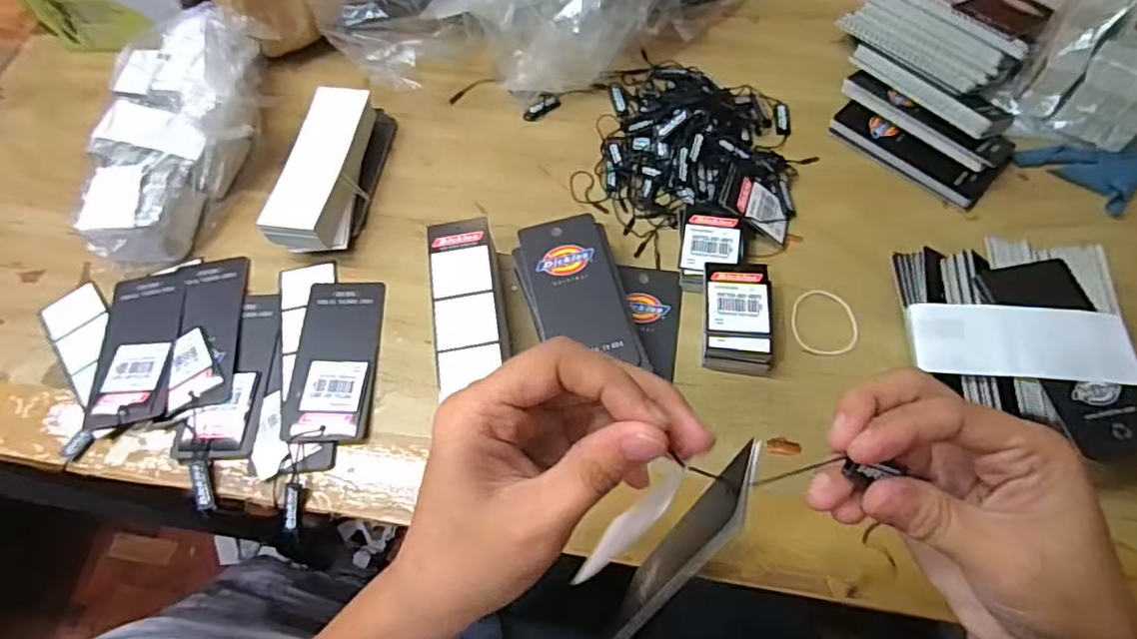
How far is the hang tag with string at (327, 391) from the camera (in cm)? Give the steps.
Endpoints: (327, 283), (295, 533)
Real size ≈ 15.3 cm
Size in the image = sqrt((327 - 295)^2 + (533 - 283)^2) = 252 px
Focal length ≈ 610 px
Depth = focal length * real size / size in the image = 610 * 15.3 / 252 = 37.0 cm
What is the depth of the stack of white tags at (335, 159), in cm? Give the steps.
Endpoints: (368, 91), (294, 253)
Real size ≈ 12.5 cm
Size in the image = sqrt((368 - 294)^2 + (253 - 91)^2) = 178 px
Depth = focal length * real size / size in the image = 610 * 12.5 / 178 = 42.8 cm
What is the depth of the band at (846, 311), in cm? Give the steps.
Endpoints: (789, 325), (858, 325)
Real size ≈ 4.3 cm
Size in the image = 858 - 789 = 69 px
Depth = focal length * real size / size in the image = 610 * 4.3 / 69 = 38.0 cm
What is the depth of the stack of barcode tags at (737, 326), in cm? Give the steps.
Endpoints: (740, 264), (737, 373)
Real size ≈ 6.6 cm
Size in the image = sqrt((740 - 737)^2 + (373 - 264)^2) = 109 px
Depth = focal length * real size / size in the image = 610 * 6.6 / 109 = 36.9 cm
